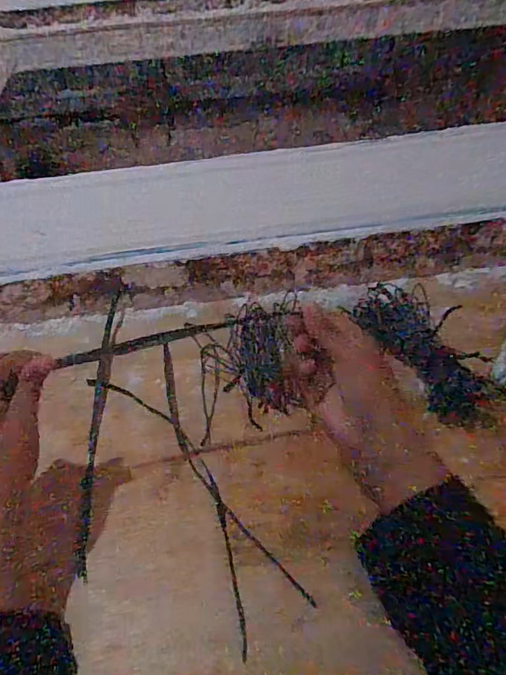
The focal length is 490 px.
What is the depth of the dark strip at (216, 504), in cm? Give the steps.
Edges: (87, 379), (317, 606)
Physical span ≈ 28.9 cm
Apparent span = √((317 - 87)² + (606 - 379)²) = 323 px
Distance = focal length × physical span / apparent span = 490 × 28.9 / 323 = 43.8 cm
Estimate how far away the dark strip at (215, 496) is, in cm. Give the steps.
Edges: (163, 345), (245, 624)
Physical span ≈ 25.8 cm
Apparent span = √((245 - 163)² + (624 - 345)²) = 291 px
Distance = focal length × physical span / apparent span = 490 × 25.8 / 291 = 43.4 cm
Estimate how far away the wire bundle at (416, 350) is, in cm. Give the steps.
Edges: (375, 283), (485, 416)
Physical span ≈ 17.1 cm
Apparent span = √((485 - 375)² + (416 - 283)²) = 173 px
Distance = focal length × physical span / apparent span = 490 × 17.1 / 173 = 48.4 cm
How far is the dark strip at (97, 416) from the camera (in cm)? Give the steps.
Edges: (115, 293), (78, 577)
Physical span ≈ 27.7 cm
Apparent span = √((115 - 78)² + (577 - 293)²) = 286 px
Distance = focal length × physical span / apparent span = 490 × 27.7 / 286 = 47.5 cm
